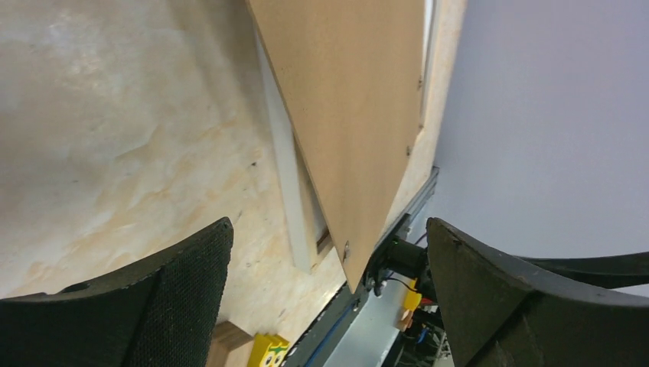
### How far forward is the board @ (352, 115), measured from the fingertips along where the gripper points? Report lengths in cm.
approx. 13.9 cm

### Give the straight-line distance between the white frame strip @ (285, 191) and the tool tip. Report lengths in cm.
approx. 12.6 cm

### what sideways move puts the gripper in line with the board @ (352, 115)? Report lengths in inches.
0.7 in to the right

